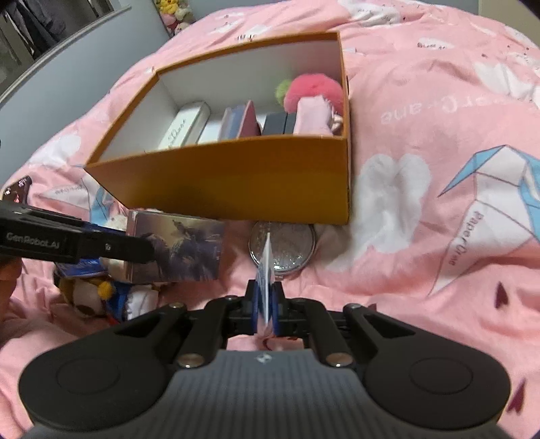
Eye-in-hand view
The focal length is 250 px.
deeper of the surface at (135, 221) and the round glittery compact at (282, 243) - The round glittery compact at (282, 243).
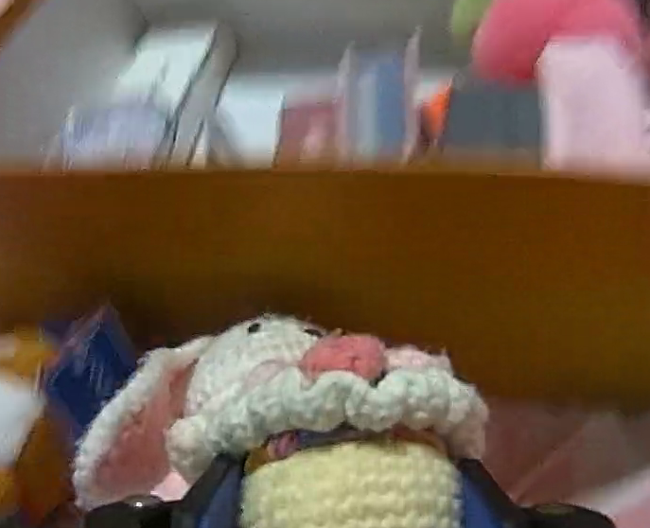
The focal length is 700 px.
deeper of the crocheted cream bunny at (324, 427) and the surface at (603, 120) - The surface at (603, 120).
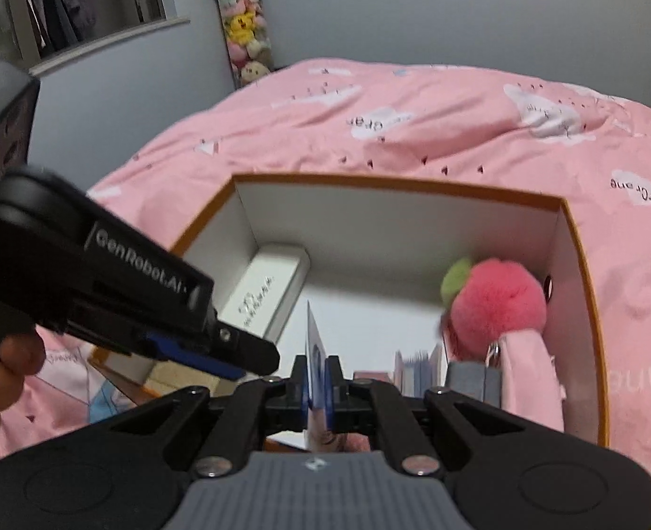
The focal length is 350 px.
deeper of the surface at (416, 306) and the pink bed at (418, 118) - The pink bed at (418, 118).
